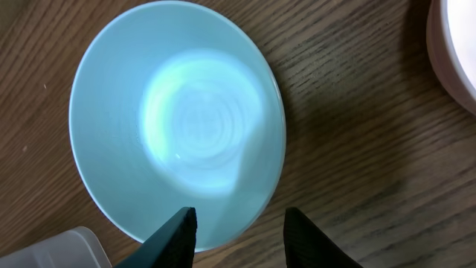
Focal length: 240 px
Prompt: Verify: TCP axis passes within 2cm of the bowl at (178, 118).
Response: no

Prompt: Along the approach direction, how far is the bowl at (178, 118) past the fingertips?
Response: 81mm

